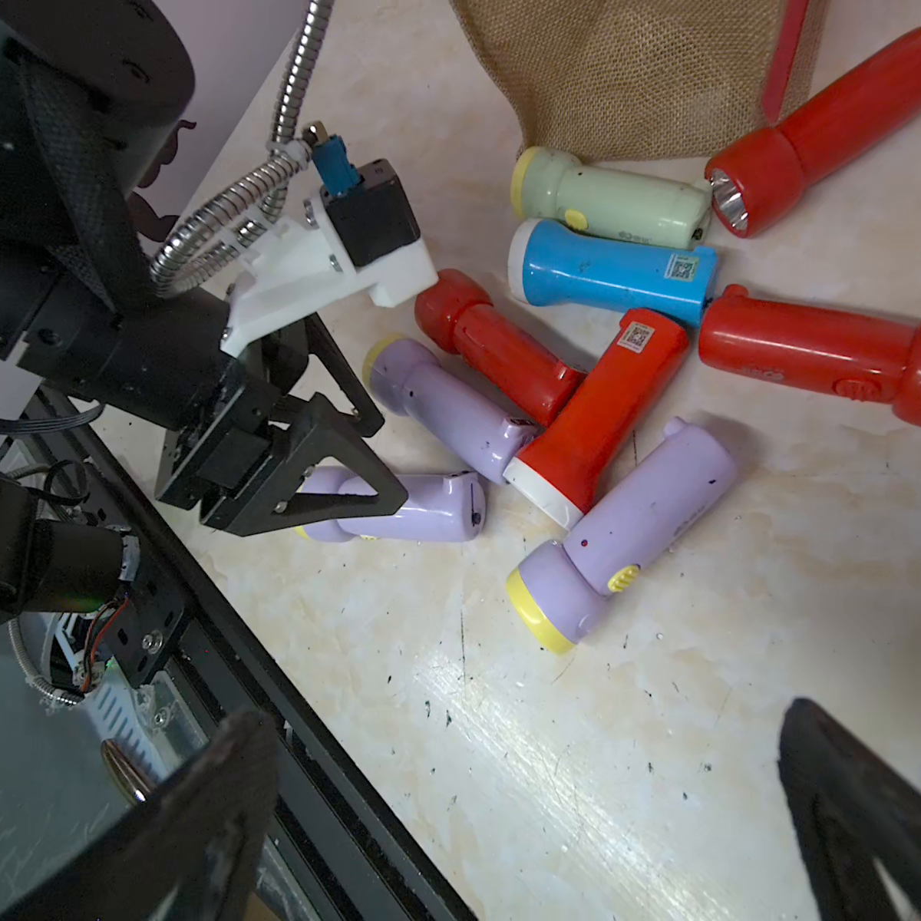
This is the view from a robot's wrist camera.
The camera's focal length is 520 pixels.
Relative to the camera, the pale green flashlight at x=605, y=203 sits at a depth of 305 mm.
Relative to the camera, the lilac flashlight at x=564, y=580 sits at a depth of 243 mm.
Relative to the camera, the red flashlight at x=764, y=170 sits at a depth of 263 mm.
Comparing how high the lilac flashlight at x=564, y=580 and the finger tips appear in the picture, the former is higher.
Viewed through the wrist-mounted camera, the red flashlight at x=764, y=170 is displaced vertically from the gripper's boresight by 86 mm up.
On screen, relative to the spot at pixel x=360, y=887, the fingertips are higher.
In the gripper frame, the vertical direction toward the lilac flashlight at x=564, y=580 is down.
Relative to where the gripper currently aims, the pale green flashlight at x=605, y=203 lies 43 mm to the right and 70 mm up.
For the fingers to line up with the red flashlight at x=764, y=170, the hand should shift 118 mm to the right.
